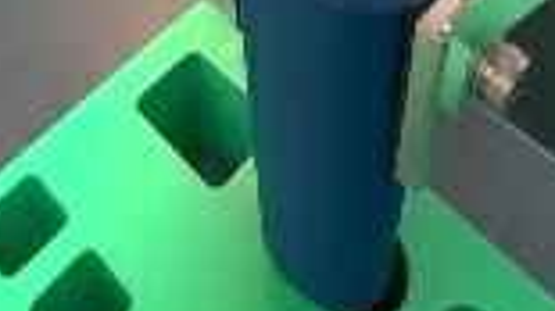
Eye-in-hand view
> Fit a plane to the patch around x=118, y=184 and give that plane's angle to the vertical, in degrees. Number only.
90
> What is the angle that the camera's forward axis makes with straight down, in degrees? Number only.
40
